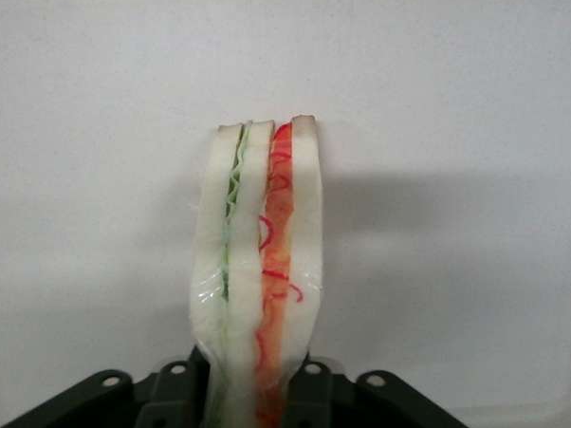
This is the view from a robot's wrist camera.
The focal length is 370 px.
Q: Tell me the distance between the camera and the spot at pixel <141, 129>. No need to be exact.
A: About 182 mm
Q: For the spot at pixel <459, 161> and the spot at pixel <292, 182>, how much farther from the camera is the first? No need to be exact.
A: About 39 mm
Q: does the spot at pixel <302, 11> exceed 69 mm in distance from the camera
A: Yes
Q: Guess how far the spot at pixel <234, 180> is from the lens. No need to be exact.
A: About 151 mm
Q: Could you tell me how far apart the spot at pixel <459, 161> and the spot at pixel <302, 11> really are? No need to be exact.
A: About 106 mm
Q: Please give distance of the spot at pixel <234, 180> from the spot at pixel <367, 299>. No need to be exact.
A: About 105 mm
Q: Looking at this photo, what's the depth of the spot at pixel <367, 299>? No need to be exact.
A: About 204 mm
